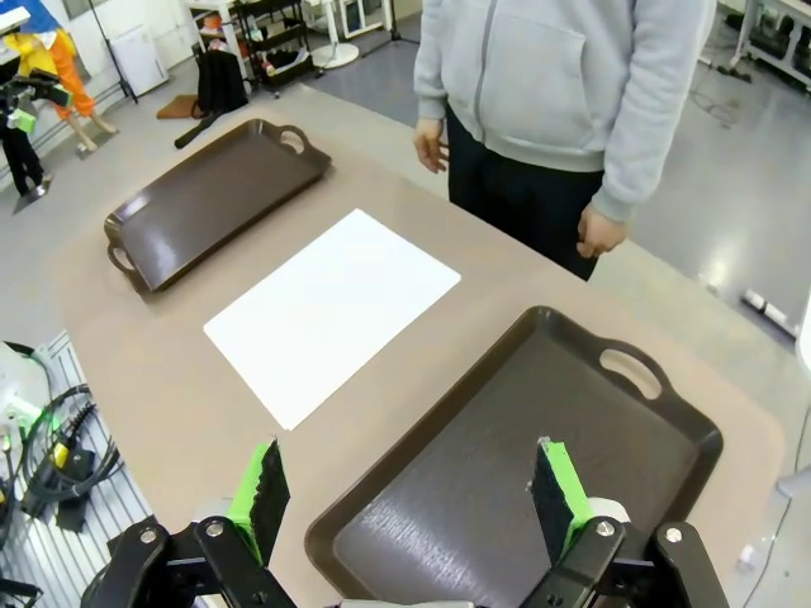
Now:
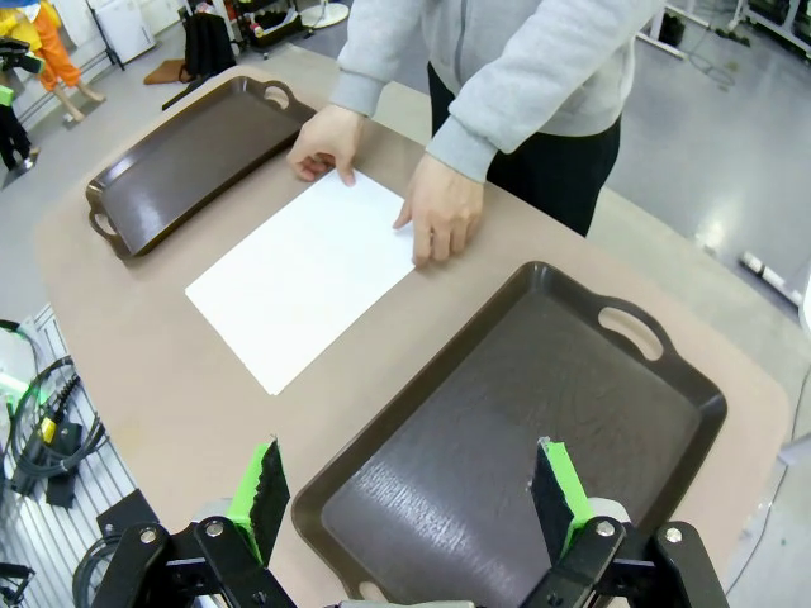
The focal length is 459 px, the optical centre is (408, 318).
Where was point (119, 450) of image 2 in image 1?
[132, 476]
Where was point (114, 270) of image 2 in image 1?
[132, 304]
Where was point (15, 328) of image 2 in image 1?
[30, 353]
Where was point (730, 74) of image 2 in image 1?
[732, 111]
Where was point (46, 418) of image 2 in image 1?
[58, 443]
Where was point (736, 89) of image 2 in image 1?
[738, 127]
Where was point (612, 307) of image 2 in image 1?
[613, 348]
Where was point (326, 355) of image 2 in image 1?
[339, 393]
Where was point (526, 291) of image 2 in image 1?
[531, 334]
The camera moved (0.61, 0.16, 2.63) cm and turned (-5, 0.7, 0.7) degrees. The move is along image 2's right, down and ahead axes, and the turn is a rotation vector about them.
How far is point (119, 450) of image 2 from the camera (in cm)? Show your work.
In image 1: (132, 476)
Lens distortion: too large to triangulate
Estimated depth ≈ 46.2 cm
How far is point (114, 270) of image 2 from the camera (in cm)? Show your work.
In image 1: (132, 304)
Lens distortion: too large to triangulate
Estimated depth ≈ 60.2 cm
